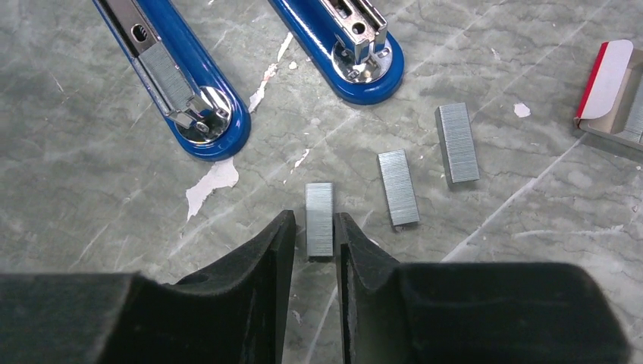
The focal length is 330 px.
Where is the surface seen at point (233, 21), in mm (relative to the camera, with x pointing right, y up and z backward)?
(-50, 83, -172)

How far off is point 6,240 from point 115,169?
6.8 cm

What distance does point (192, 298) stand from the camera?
43 mm

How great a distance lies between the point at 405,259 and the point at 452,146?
55mm

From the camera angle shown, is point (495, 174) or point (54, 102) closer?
point (495, 174)

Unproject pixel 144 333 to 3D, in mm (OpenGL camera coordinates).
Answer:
(-21, -18, -38)

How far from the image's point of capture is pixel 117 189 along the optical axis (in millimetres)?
166

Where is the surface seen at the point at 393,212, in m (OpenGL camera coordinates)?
(0.029, -0.014, -0.145)

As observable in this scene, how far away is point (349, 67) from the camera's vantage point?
153 mm

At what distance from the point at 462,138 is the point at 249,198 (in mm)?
103

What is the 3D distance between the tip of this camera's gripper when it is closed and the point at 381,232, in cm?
3.1

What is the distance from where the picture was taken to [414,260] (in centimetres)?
14.9

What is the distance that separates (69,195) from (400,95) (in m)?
0.176

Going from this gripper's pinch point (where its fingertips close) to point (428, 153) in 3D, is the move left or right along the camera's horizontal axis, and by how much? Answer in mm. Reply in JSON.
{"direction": "right", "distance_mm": 53}

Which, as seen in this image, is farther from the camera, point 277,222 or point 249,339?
point 277,222

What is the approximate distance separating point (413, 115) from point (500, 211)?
0.059m

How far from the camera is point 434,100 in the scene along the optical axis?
15.7cm

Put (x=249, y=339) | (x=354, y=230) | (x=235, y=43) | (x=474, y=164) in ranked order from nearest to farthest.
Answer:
(x=249, y=339), (x=354, y=230), (x=474, y=164), (x=235, y=43)

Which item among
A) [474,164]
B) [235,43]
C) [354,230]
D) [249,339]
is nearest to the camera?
[249,339]

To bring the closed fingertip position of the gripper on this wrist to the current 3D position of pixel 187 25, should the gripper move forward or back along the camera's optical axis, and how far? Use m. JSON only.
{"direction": "forward", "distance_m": 0.022}

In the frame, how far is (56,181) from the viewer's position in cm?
17.0

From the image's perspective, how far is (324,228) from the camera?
5.99 inches

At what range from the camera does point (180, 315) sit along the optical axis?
0.045 meters

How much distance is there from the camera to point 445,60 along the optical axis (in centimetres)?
15.9

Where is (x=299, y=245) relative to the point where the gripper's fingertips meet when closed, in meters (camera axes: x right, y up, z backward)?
(-0.007, -0.012, -0.006)

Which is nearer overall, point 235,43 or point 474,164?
point 474,164
